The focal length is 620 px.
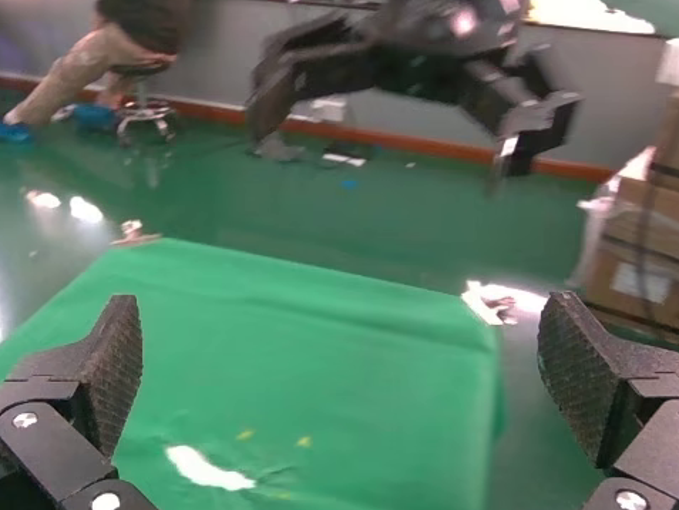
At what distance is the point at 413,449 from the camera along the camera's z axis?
25.48 inches

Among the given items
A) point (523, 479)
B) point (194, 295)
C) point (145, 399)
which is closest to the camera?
point (145, 399)

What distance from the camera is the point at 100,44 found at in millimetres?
2730

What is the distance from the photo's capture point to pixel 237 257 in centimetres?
95.4

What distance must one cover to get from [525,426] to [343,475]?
3.820ft

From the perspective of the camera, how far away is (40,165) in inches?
115.05

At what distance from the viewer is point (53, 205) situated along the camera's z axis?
2.602 m

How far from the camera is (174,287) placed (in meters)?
0.867

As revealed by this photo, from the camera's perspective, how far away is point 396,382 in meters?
0.734

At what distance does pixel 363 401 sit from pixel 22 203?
2386 mm

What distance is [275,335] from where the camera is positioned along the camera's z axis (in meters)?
0.794

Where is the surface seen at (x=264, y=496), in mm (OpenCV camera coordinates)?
(-73, 232, 581)

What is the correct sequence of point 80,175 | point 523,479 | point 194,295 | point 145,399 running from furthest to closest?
point 80,175 > point 523,479 > point 194,295 > point 145,399

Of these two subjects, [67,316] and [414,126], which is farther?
[414,126]

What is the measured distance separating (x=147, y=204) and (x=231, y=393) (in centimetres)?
212.0

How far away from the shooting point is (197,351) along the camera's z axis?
29.73 inches

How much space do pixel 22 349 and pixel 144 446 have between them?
0.744 feet

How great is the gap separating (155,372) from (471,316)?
1.405 feet

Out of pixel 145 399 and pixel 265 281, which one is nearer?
pixel 145 399

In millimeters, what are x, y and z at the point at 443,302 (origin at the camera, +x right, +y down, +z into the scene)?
(146, 69, 890)

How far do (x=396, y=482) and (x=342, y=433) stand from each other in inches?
3.17

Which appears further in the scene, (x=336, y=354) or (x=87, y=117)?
(x=87, y=117)

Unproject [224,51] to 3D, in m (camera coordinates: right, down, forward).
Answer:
(-0.603, -1.052, 3.228)
